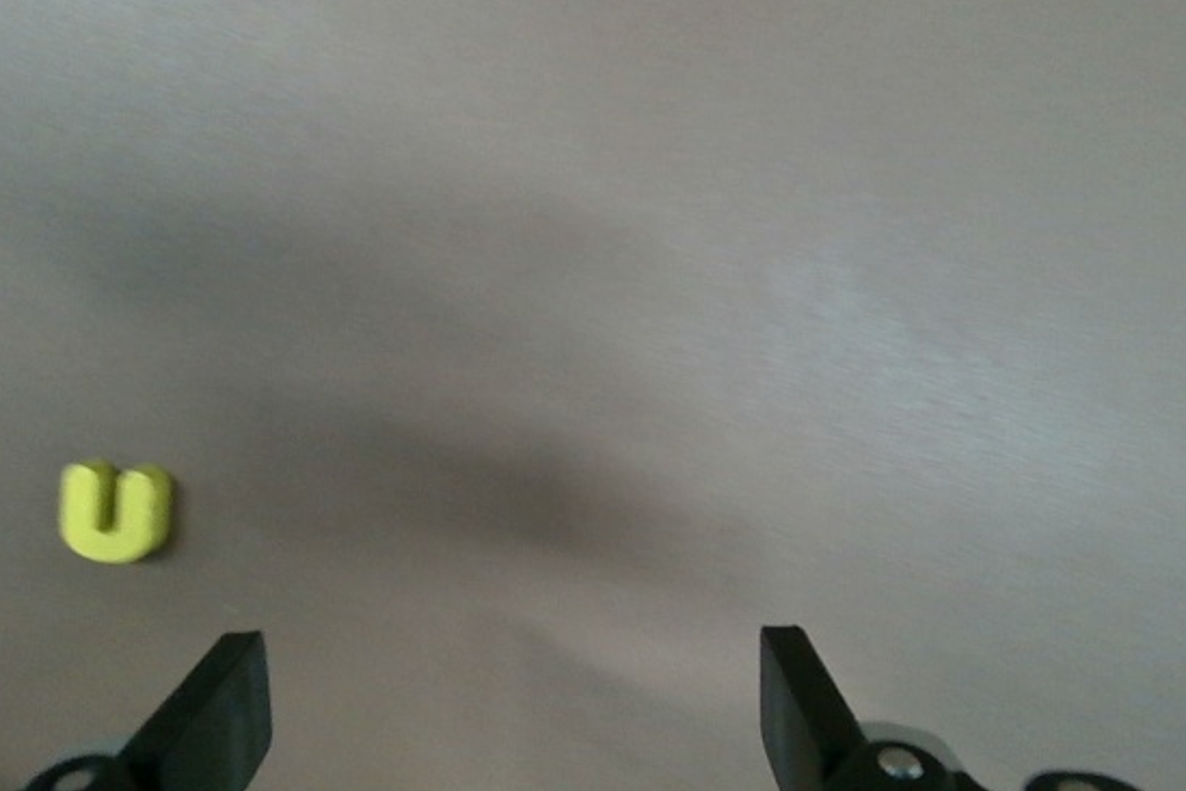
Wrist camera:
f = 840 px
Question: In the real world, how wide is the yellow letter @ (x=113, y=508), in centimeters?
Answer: 2.8 cm

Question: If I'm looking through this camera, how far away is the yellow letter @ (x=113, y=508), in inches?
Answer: 8.4 in

